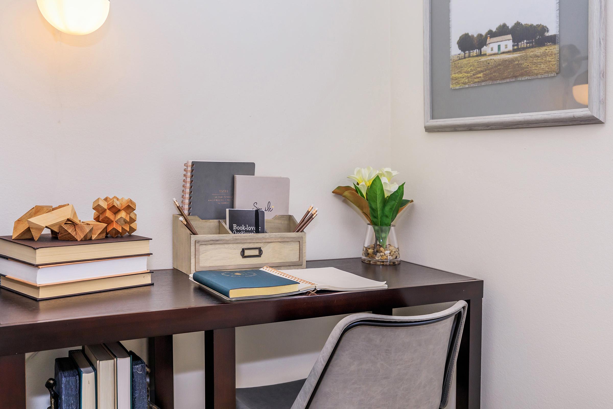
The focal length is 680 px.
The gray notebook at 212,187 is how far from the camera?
Maybe 62.4 in.

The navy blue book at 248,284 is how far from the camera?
Maybe 51.3 in.

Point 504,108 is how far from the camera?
Maybe 59.4 in.

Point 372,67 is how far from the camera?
Maybe 73.0 in.

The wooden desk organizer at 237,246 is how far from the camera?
Maybe 59.2 in.

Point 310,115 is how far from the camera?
Maybe 69.9 in.

